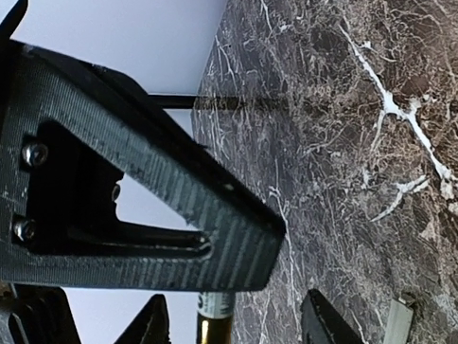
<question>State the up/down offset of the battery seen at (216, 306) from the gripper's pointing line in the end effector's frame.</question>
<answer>up: 17 millimeters</answer>
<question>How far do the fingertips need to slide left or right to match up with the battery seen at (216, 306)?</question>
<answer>left: 6 millimeters</answer>
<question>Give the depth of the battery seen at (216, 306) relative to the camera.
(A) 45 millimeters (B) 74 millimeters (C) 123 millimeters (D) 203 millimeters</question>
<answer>B</answer>
